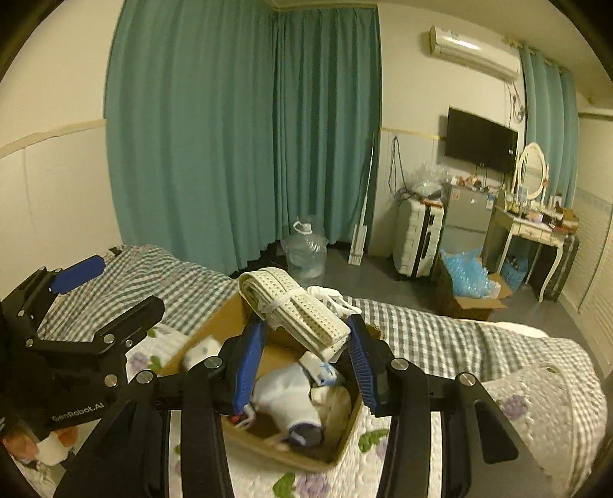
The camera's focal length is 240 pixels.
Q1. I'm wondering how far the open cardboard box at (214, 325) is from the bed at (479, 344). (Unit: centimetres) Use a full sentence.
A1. Between the bed at (479, 344) and the open cardboard box at (214, 325), the distance is 47.5 centimetres.

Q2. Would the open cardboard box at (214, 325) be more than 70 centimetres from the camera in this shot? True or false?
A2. false

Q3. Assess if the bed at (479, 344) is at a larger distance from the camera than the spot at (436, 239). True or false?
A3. false

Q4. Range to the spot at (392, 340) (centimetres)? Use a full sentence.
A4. In camera coordinates, the spot at (392, 340) has a depth of 37.9 centimetres.

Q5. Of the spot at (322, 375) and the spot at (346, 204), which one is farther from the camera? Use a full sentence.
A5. Between the spot at (346, 204) and the spot at (322, 375), the more distant from the lens is the spot at (346, 204).

